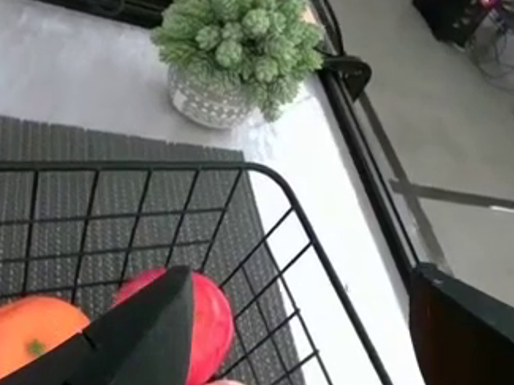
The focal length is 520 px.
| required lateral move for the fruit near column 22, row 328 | left |
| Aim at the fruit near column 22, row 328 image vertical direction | down |
